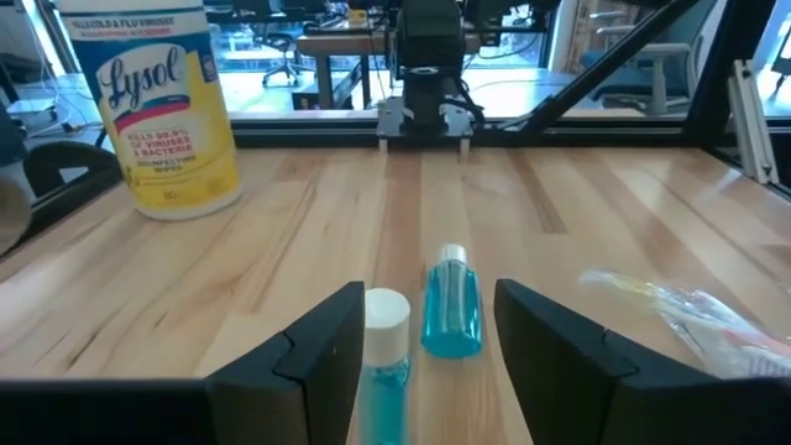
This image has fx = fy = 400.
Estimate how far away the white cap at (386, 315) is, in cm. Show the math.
True size ~ 2.8 cm
Endpoints: (385, 365), (387, 289)
Size in the image = sqrt((387 - 385)**2 + (365 - 289)**2) = 76 px
Depth = focal length * true size / size in the image = 400 * 2.8 / 76 = 14.7 cm
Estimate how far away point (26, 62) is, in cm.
397.3
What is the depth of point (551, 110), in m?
0.519
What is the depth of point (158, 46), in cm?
30.9
